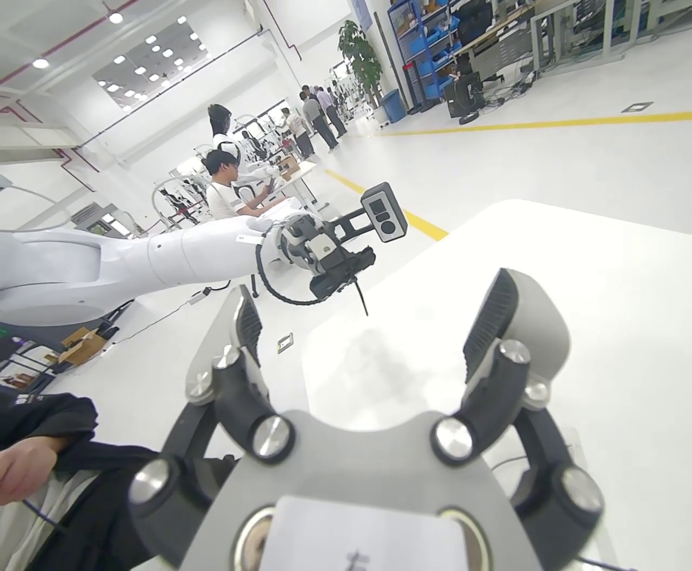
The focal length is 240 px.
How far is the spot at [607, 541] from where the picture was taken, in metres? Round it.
0.19 metres

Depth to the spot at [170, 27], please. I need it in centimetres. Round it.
476 centimetres

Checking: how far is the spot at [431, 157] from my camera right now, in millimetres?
2963 millimetres

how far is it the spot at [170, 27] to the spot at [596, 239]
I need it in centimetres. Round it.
771 centimetres

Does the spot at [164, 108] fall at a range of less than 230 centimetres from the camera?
no

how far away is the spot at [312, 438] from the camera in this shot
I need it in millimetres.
61 millimetres

